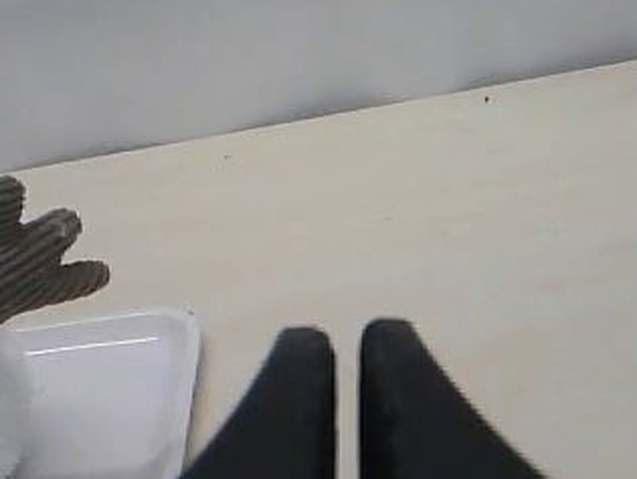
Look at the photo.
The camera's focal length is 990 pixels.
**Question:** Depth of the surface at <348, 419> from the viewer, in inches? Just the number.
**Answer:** 17.2

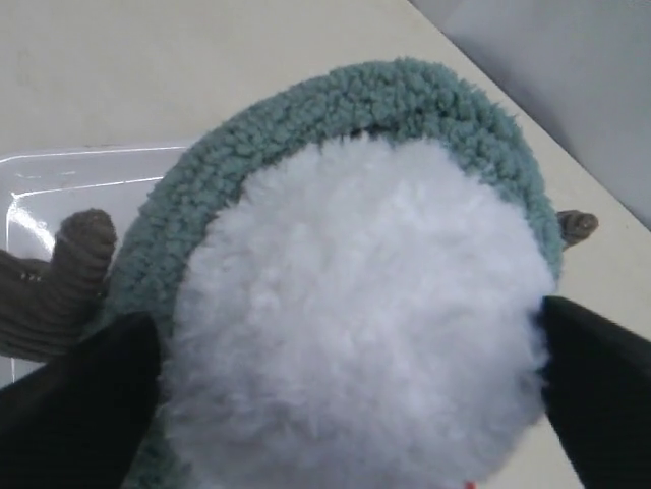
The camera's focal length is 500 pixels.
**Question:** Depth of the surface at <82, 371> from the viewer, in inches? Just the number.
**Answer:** 3.4

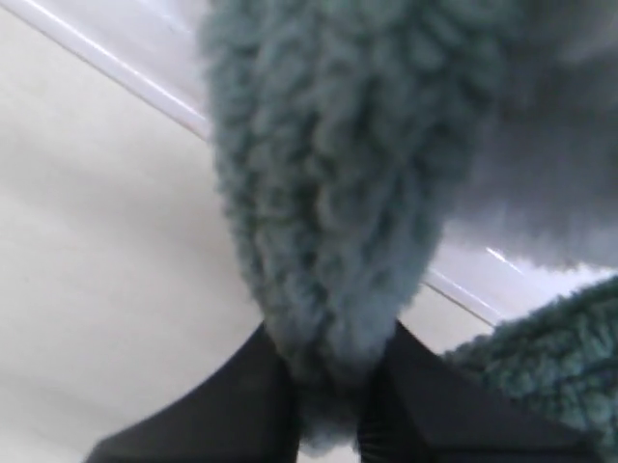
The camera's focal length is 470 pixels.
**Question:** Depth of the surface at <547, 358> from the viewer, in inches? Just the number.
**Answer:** 3.4

